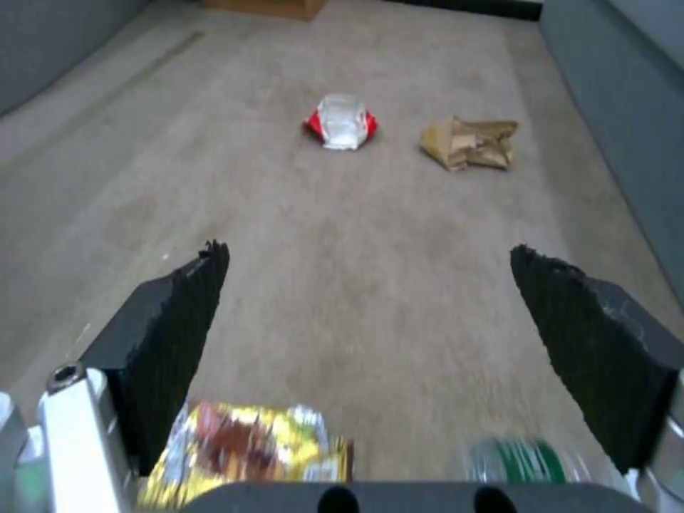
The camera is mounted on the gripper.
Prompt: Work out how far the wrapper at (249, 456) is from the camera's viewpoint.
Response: ~32.4 centimetres

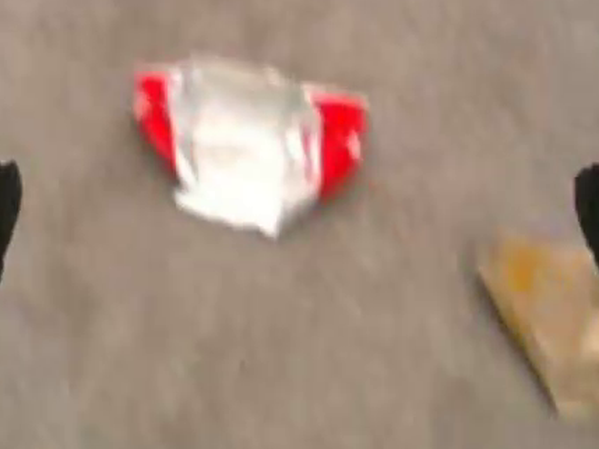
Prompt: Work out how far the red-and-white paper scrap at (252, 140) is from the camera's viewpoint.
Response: ~42.5 centimetres

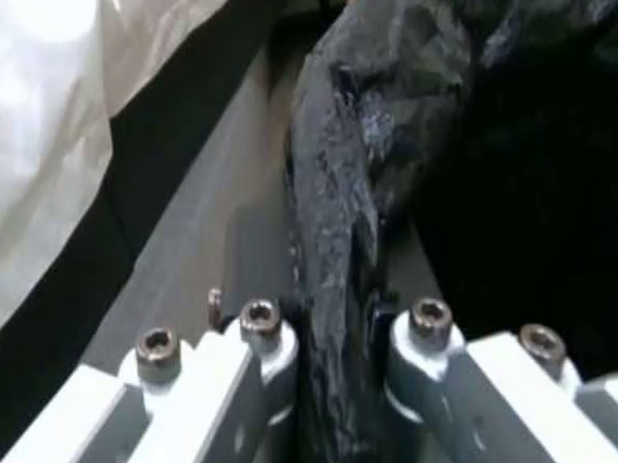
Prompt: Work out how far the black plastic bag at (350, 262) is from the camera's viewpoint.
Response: ~9.9 centimetres

